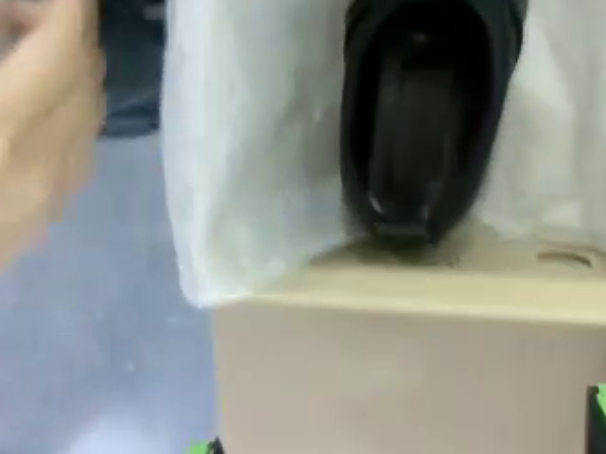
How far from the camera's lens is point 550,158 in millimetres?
348

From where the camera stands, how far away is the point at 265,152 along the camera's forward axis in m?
0.279

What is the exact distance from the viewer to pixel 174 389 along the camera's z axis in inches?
60.25

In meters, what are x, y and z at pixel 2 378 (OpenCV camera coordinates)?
(-0.845, 0.417, 1.680)

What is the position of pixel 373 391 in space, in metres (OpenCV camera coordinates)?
(0.045, 0.104, 0.406)

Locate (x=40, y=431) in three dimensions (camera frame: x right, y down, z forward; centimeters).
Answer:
(-74.3, 56.8, 169.3)

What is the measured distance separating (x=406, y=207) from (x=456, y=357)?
0.480 feet

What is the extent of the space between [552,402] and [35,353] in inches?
60.13

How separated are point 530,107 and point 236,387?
257 millimetres

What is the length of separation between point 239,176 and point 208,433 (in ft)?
4.520

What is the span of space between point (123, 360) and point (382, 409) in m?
1.260

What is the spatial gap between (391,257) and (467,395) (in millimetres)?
144

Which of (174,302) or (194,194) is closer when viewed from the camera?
(194,194)

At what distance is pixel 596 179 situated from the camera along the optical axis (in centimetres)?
32.6

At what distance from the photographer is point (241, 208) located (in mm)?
281

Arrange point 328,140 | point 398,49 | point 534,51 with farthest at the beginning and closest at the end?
1. point 534,51
2. point 328,140
3. point 398,49

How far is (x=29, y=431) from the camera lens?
1704mm

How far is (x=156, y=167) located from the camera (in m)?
1.395

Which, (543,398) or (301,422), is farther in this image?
(301,422)

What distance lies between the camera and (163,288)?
4.809 feet

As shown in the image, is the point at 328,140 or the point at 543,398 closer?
the point at 328,140

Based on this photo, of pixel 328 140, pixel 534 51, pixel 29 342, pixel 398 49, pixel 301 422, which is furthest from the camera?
pixel 29 342

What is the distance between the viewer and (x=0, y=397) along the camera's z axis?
169.9 cm
